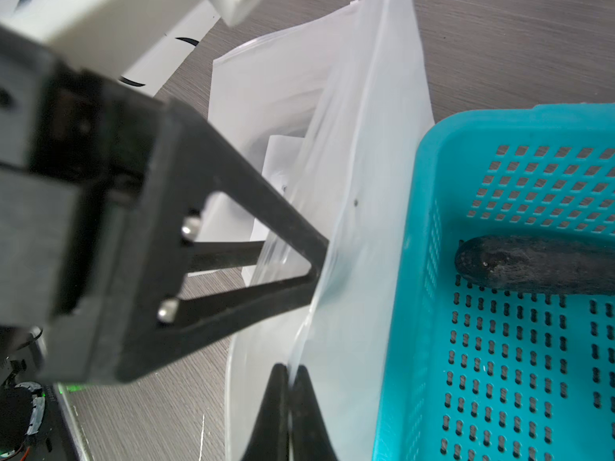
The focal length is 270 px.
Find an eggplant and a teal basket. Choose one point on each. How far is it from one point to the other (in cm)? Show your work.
Eggplant: pixel (526, 264), depth ≈ 18.9 cm
Teal basket: pixel (555, 377), depth ≈ 19.5 cm
Difference in the image plane ≈ 8.3 cm
Depth difference = 19.5 − 18.9 = 0.6 cm
Total distance = √(difference in the image plane² + depth difference²) = √(8.3² + 0.6²) = 8.3 cm
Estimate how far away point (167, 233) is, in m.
0.06
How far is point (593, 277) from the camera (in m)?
0.18
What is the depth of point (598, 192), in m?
0.18
